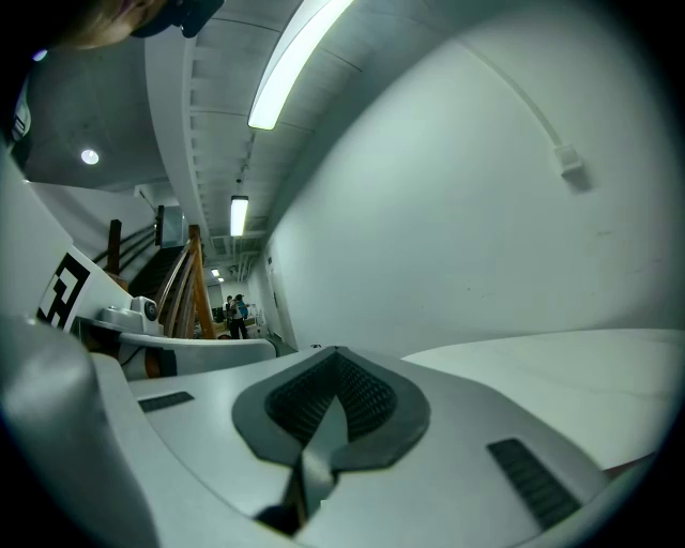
Taking the surface at (379, 341) as the reference, the surface at (238, 171) is farther away by 0.5 m.
The additional distance from the camera to the surface at (271, 245), beyond the surface at (352, 150), is 1.9 m.
The surface at (350, 330) sits 1.3 m from the camera.
The surface at (460, 355) is at a depth of 0.5 m.
The real-world distance between the surface at (291, 269) and the surface at (238, 171) is approximately 1.4 m.
The surface at (291, 269) has a depth from the camera of 2.2 m.
The 3D distance between the surface at (271, 245) and the surface at (350, 330) comes to 2.4 m.
